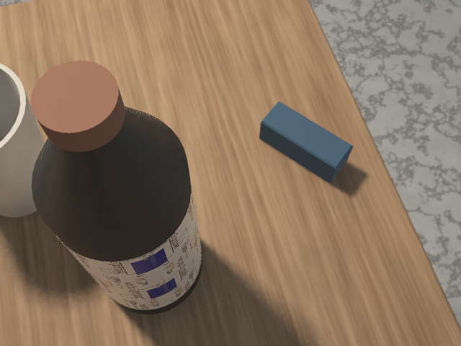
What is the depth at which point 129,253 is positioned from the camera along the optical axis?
22.8 cm

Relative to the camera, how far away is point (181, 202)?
0.230 metres

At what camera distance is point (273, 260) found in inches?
14.04

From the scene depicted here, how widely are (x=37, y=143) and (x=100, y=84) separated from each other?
16.4 centimetres

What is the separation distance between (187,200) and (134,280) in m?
0.056

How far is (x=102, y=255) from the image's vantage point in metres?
0.227

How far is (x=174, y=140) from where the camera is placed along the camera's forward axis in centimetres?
23.4

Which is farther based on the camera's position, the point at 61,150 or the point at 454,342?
the point at 454,342

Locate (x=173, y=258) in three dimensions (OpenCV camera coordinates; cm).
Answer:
(-2.9, 4.4, 26.5)

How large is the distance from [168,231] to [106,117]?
74mm

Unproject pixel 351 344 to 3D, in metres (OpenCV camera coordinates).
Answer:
(0.078, 0.110, 0.332)

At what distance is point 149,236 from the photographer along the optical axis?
222mm

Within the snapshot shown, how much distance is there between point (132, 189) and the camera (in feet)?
0.675

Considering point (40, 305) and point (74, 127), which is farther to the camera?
point (40, 305)

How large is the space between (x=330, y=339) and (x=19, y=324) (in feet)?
0.659

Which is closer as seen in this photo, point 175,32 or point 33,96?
point 33,96

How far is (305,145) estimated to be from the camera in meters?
0.367

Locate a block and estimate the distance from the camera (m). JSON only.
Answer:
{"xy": [305, 142], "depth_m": 0.368}
